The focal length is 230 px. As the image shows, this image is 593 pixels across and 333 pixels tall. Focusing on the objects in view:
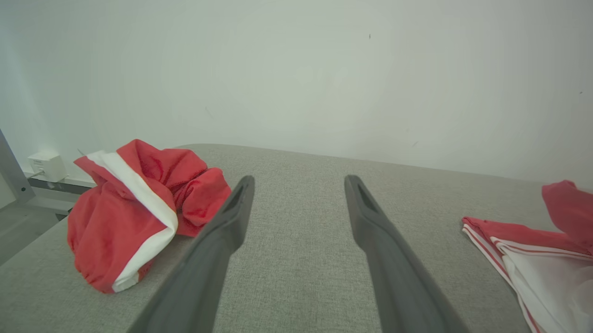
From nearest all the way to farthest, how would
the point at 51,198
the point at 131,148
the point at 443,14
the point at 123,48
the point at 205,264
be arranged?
the point at 205,264 < the point at 131,148 < the point at 443,14 < the point at 123,48 < the point at 51,198

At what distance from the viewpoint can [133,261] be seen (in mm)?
180

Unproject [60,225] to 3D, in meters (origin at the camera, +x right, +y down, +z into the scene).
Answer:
(-0.299, 0.081, 0.277)

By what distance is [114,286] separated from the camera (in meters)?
0.183

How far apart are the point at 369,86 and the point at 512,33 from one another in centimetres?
33.3

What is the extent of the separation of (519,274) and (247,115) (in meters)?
0.598

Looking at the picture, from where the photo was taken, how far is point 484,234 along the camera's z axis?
261 mm

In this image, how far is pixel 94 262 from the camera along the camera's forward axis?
183mm

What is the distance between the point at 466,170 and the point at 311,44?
554 millimetres

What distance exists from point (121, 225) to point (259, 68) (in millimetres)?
475

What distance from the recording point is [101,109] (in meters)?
0.670

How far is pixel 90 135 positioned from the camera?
0.716 meters

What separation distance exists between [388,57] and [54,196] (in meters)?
1.169

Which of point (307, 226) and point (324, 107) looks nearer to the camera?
point (307, 226)

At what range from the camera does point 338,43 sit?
527mm

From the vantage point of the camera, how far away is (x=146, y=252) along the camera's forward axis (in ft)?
0.604

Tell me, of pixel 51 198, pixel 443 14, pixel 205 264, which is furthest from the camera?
pixel 51 198

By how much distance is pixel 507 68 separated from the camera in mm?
510

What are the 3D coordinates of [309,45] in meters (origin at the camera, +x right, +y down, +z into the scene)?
(0.036, -0.280, 0.536)

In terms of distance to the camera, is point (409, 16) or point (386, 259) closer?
point (386, 259)

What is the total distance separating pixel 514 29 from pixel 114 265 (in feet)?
2.636

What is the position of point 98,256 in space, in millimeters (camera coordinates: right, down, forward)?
(-165, 80, 185)

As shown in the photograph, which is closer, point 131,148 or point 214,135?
point 131,148
